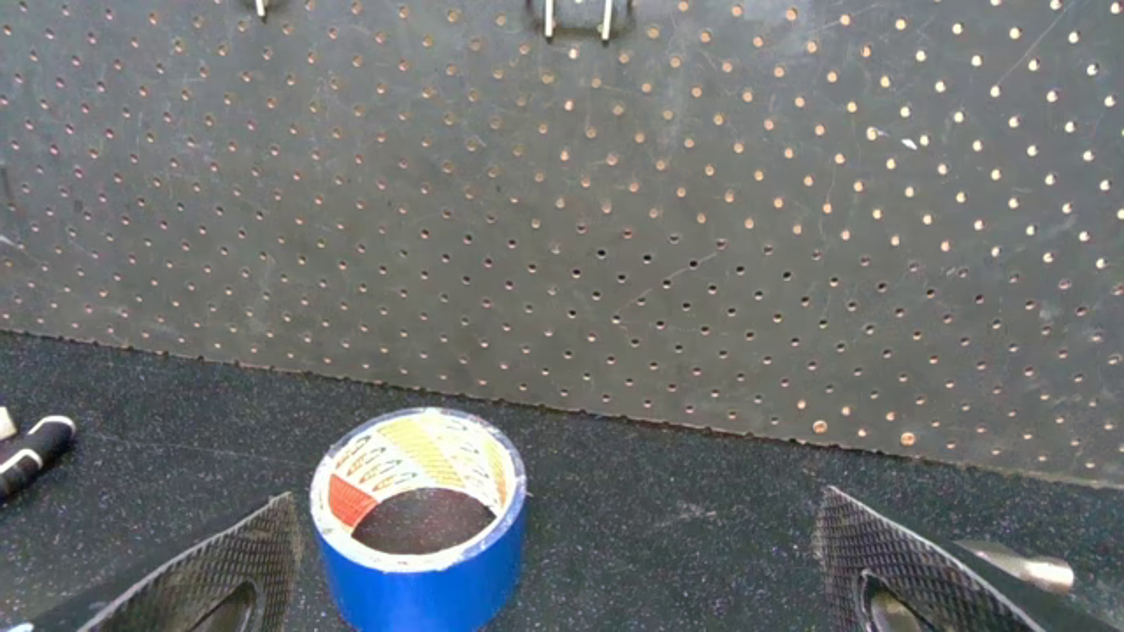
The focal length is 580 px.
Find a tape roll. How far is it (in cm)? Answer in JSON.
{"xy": [424, 474], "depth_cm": 30.3}
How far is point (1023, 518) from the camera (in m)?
0.31
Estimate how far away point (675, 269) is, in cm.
32.0
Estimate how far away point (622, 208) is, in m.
0.31
